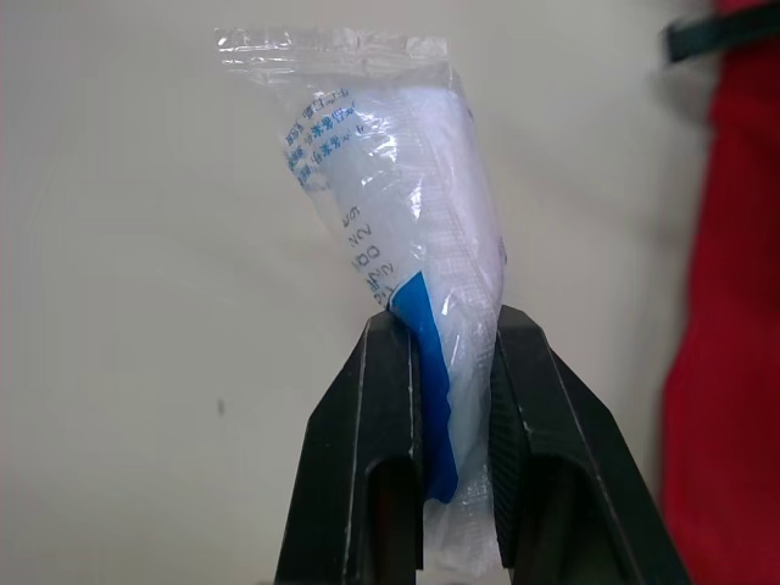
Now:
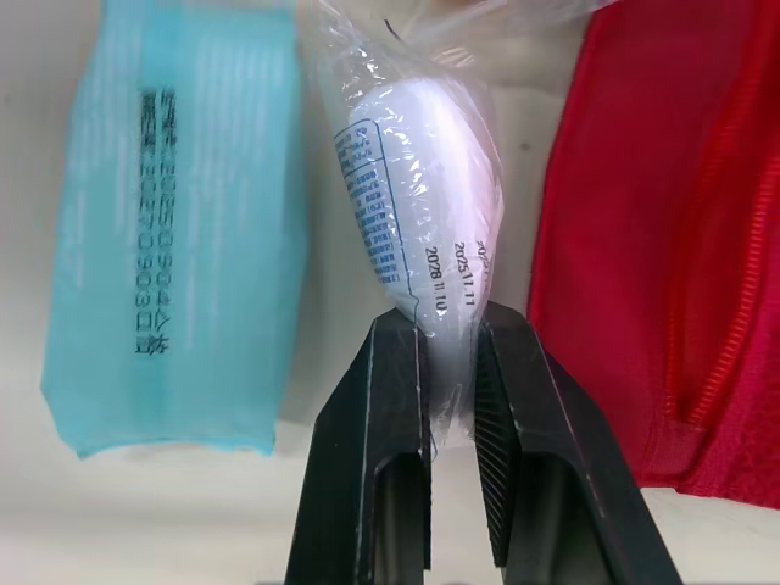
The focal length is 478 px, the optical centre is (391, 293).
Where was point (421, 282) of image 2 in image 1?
moved
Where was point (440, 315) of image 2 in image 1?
moved
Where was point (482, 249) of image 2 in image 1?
moved
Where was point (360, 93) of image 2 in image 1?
moved
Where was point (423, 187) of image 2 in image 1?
moved
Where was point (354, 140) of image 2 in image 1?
moved
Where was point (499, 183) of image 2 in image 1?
moved
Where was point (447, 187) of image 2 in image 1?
moved
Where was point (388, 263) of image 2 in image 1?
moved
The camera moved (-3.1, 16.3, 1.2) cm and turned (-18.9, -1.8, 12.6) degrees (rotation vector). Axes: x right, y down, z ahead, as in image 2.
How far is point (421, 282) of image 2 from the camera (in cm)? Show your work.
Same point in image 1: it moved, so can't triangulate
Depth by eye ≈ 7.9 cm
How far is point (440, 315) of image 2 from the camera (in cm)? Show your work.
Same point in image 1: it moved, so can't triangulate
Depth by eye ≈ 7.9 cm
